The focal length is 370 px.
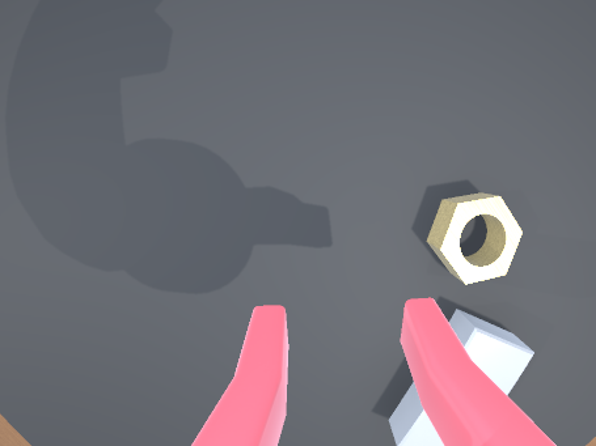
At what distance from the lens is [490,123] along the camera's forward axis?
0.169 m

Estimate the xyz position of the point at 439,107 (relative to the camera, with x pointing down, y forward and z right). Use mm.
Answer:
(-57, 169, 69)

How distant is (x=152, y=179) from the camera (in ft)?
0.579

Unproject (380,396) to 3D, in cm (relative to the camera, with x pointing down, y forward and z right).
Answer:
(9.8, 19.2, 4.7)

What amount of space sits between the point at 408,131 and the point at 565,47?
0.116 m

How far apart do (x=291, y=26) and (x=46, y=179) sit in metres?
0.154

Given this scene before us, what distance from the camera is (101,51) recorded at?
0.167 m

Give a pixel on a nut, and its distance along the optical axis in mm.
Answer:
[494, 242], 168 mm

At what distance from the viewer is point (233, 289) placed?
184mm

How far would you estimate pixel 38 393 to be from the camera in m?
0.198

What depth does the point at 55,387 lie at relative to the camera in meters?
0.197

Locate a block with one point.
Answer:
[487,355]

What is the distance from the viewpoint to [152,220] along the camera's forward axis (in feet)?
0.589

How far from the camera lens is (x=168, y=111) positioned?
0.562ft
